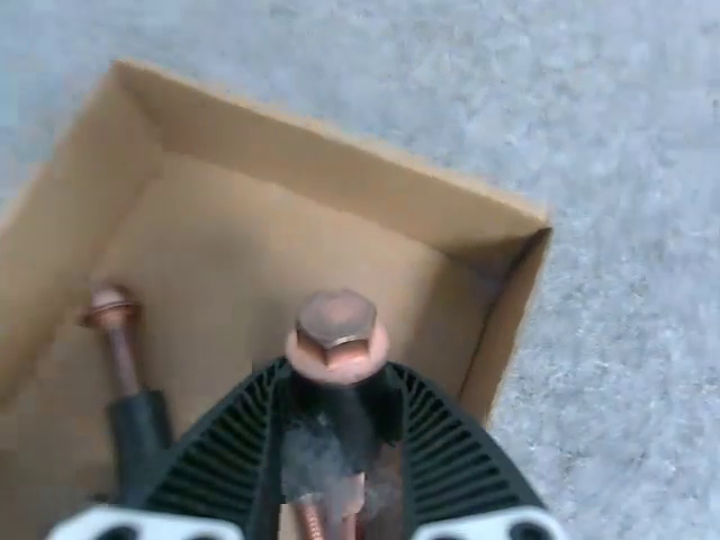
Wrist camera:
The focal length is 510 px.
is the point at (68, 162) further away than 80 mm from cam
Yes.
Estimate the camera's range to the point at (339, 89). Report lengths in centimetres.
Around 22 cm.
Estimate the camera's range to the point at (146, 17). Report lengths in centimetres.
Around 24 cm.
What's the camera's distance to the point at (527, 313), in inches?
Around 6 in.
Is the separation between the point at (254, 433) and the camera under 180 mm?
Yes.
